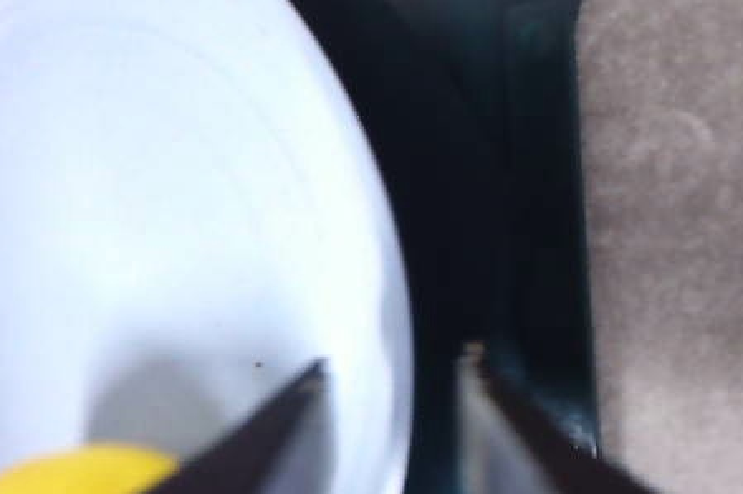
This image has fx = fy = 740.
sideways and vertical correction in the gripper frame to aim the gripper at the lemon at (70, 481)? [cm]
left by 6.7 cm and down by 3.0 cm
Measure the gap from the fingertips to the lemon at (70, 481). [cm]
7.6 cm
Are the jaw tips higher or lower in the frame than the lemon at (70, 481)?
higher
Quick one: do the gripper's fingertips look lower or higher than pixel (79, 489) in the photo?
higher
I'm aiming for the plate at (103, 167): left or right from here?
left
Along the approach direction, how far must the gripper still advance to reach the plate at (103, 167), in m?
0.071 m
